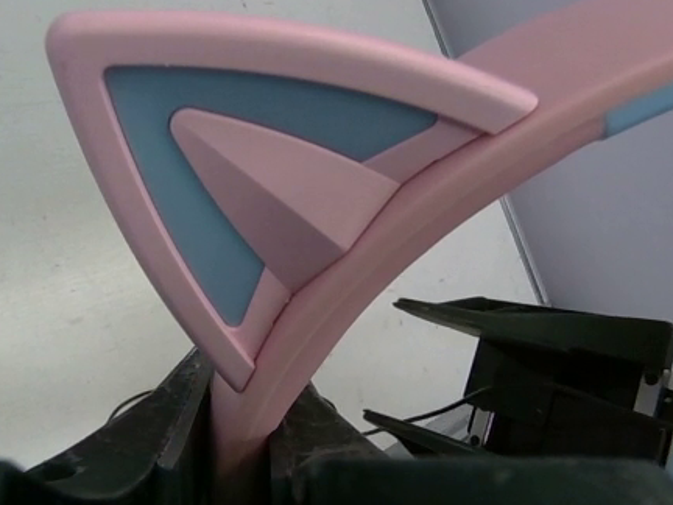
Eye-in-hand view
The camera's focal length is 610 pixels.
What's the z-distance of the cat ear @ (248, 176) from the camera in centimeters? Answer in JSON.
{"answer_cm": 7.5}

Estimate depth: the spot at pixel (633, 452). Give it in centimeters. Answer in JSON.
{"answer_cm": 28.9}

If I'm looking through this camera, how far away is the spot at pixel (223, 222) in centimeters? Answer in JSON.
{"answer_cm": 7.8}

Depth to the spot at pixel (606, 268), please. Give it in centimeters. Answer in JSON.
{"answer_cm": 79.2}

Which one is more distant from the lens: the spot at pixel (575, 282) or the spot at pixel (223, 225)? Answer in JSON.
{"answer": "spot at pixel (575, 282)"}

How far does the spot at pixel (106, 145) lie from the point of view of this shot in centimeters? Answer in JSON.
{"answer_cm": 7.0}

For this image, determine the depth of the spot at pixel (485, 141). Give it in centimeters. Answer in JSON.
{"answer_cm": 7.4}

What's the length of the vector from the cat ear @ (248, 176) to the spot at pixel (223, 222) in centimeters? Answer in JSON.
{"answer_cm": 0.7}

